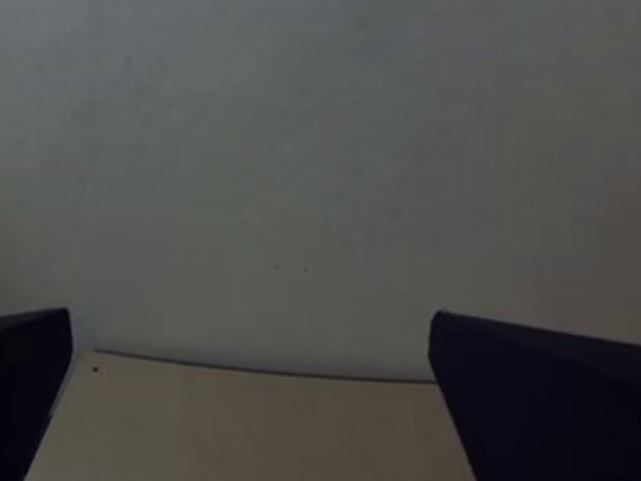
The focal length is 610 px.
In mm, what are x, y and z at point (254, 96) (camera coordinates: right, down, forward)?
(-60, -133, 551)

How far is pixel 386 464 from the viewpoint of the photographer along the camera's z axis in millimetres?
592

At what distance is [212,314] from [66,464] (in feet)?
0.763

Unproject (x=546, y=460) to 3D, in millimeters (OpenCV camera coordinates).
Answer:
(31, 30, 74)

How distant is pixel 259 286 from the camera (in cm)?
65.0

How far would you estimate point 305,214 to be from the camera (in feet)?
1.994

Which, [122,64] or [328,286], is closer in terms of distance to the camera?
[122,64]

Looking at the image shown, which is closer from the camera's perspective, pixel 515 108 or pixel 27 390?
pixel 27 390

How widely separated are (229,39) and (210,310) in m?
0.300

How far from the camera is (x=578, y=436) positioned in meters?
0.068

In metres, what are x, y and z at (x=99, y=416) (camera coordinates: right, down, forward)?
(-0.232, 0.196, 0.610)

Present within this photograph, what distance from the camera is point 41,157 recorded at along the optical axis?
0.583m

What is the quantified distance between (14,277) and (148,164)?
0.237 meters

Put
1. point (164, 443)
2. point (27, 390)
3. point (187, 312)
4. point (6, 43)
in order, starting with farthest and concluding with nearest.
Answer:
1. point (187, 312)
2. point (164, 443)
3. point (6, 43)
4. point (27, 390)

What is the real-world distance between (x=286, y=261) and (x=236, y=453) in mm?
206

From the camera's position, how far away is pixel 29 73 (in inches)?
21.25

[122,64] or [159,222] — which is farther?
[159,222]

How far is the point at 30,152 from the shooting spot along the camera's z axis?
22.88 inches

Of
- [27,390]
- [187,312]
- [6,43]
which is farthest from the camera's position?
[187,312]

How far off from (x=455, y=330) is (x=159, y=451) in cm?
55.3

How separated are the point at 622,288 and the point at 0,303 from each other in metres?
0.741

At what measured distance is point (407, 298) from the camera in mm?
653

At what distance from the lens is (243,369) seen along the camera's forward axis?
704mm
